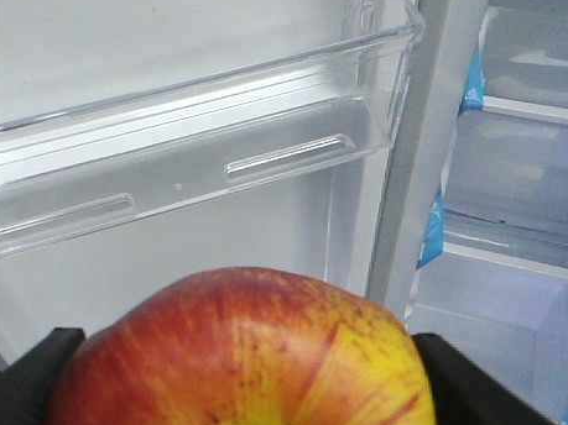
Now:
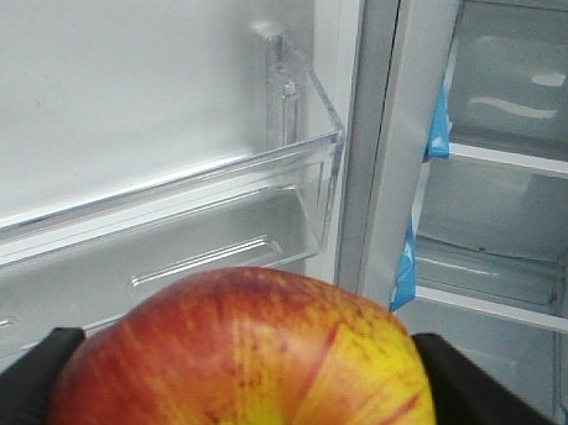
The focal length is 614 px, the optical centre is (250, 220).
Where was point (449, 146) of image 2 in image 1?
[483, 98]
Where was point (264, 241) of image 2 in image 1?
[338, 139]
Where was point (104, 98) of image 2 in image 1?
[205, 7]
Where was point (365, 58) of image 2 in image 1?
out of view
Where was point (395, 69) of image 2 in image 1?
[450, 1]
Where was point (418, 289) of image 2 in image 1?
[446, 245]
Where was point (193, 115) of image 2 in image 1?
[277, 29]
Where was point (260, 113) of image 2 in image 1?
[334, 30]
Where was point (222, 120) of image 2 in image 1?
[300, 35]
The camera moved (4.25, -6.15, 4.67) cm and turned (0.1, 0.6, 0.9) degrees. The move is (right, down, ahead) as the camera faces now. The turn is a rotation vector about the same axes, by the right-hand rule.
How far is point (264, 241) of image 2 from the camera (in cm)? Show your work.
In image 1: (338, 139)
Lens distortion: small
Without the rotation = (338, 139) rotated by (-0.1, -0.6, -0.9) degrees = (330, 139)
Parallax in y = 139 - 241 = -102 px
Pixels from centre = 139 - 220 = -81 px
Depth = (focal length * move down - pixels from centre * move ahead) / parallax = (614 * (-6.15) - (-81) * 4.67) / (-102) = (-3776.1 - (-378.27)) / (-102) = -3397.83 / (-102) = 33.3 cm
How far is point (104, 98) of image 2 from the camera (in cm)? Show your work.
In image 1: (205, 7)
Lens distortion: small
Without the rotation = (205, 7) rotated by (-0.1, -0.6, -0.9) degrees = (195, 9)
Parallax in x = 195 - 104 = 91 px
Pixels from centre = 195 - 250 = -55 px
Depth = (focal length * move right - pixels from centre * move ahead) / parallax = (614 * 4.25 - (-55) * 4.67) / 91 = (2609.5 - (-256.85)) / 91 = 2866.35 / 91 = 31.5 cm
